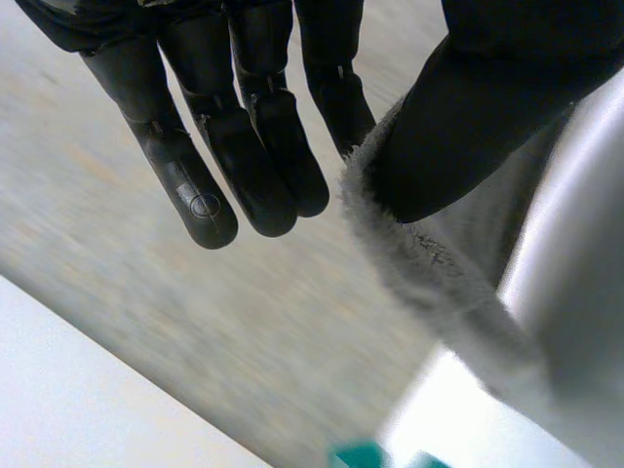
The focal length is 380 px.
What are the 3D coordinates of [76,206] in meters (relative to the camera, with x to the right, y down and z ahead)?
(-0.371, -0.049, 0.596)

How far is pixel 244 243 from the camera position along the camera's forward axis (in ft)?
1.935

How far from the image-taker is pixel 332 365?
1.913 feet

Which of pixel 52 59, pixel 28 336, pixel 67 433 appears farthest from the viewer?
pixel 52 59

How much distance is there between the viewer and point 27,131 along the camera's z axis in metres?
0.601

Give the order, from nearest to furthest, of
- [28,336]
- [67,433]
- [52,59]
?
[67,433]
[28,336]
[52,59]

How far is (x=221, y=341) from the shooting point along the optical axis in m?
0.587

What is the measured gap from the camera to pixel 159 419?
0.512 meters

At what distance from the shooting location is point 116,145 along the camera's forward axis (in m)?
0.597

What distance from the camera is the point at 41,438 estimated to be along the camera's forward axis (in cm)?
40.4

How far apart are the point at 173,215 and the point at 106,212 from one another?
0.106 m

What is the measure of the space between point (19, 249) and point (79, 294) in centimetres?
12.0

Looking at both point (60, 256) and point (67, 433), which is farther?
point (60, 256)

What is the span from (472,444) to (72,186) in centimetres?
64.3

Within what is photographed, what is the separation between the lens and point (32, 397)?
1.424 feet

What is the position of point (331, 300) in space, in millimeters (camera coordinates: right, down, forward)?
(29, 97, 585)

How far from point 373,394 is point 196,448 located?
0.262 m

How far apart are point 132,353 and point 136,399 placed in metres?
0.090

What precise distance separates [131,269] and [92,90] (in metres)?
0.291

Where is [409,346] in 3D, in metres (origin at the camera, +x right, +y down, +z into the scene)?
(0.148, 0.166, 0.581)

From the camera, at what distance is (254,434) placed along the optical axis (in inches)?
22.95

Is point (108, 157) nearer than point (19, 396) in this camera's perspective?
No
